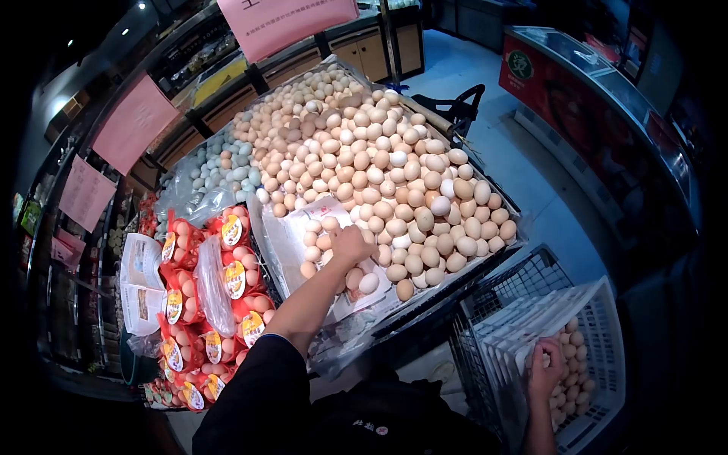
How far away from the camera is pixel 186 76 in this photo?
200.1cm

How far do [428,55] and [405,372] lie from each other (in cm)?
290.8

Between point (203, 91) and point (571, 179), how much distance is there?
10.085 feet

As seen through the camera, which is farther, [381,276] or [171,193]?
[171,193]

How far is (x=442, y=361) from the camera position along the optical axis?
1.063m

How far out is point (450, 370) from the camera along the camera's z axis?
1.018 meters

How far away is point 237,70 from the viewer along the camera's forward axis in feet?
4.225

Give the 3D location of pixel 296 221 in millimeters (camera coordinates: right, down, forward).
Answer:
(-216, 3, 687)

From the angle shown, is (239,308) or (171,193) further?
(171,193)

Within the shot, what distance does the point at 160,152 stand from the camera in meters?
1.262

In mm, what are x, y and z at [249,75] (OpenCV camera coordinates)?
(-883, -1087, 1334)

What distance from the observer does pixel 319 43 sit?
1.442 metres

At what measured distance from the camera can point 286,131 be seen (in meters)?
0.749

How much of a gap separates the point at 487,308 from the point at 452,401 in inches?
27.94

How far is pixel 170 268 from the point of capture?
0.423 meters

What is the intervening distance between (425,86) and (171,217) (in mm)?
2286

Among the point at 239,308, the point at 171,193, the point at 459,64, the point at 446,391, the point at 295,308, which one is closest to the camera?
the point at 295,308

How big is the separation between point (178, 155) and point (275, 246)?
5.513 ft

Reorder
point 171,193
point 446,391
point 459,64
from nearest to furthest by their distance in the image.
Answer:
point 171,193 → point 446,391 → point 459,64

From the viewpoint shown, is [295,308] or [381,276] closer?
[295,308]

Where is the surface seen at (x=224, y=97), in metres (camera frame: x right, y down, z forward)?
(-1.079, -0.930, 1.337)

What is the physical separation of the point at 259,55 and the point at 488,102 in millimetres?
1924

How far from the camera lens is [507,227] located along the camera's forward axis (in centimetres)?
49.2
